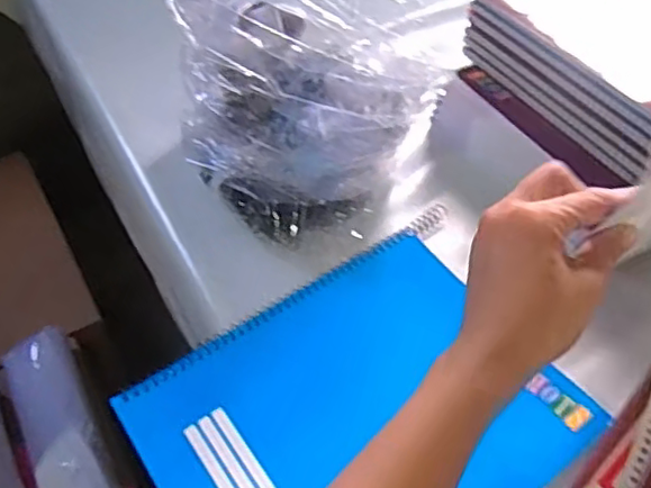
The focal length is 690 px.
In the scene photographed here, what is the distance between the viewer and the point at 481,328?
0.336 meters

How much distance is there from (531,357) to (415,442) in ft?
0.220

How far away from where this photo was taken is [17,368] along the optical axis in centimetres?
87.7

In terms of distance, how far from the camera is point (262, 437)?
1.460 feet

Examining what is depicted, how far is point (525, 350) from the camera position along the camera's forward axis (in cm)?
32.8

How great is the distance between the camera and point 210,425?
1.456 ft

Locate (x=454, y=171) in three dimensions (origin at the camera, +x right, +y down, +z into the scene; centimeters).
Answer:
(12.0, -6.9, 61.5)

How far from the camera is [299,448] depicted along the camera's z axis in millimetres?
443

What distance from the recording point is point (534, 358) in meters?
0.331

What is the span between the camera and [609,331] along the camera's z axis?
52.0cm

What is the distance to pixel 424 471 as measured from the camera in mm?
320

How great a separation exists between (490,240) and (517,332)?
0.048 metres

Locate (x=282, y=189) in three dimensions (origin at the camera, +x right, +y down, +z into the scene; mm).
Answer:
(-30, -44, 518)

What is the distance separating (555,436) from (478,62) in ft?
1.084

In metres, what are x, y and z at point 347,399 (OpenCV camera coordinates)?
(0.017, 0.098, 0.465)
